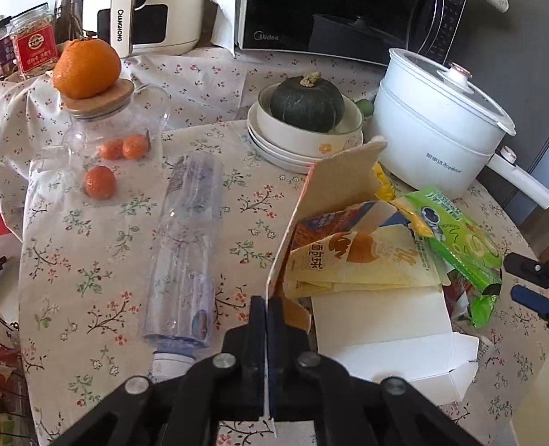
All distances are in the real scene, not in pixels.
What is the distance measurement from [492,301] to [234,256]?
0.252m

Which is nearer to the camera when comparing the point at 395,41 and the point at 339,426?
the point at 339,426

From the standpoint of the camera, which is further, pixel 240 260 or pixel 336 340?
pixel 240 260

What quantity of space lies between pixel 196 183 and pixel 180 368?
17.4cm

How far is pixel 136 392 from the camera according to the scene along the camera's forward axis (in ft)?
0.190

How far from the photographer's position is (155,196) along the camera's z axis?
0.317 metres

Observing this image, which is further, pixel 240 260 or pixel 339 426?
pixel 240 260

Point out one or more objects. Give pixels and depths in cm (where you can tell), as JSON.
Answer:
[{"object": "clear crushed plastic bottle", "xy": [187, 249]}, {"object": "yellow foil wrapper", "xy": [359, 263], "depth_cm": 22.3}]

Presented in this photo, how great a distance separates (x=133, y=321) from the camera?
0.718 ft

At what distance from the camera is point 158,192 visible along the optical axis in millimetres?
323

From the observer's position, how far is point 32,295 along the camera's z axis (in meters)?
0.204

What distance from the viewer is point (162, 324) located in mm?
175

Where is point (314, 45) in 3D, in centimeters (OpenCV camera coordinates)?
(6.9, -29.9, 39.7)

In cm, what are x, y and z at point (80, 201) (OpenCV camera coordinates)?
(-24.5, -3.0, 29.0)

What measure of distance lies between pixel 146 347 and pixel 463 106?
439mm

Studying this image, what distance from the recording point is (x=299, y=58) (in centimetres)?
44.4

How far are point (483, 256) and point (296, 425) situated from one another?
22.9 centimetres

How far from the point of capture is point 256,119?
375 millimetres
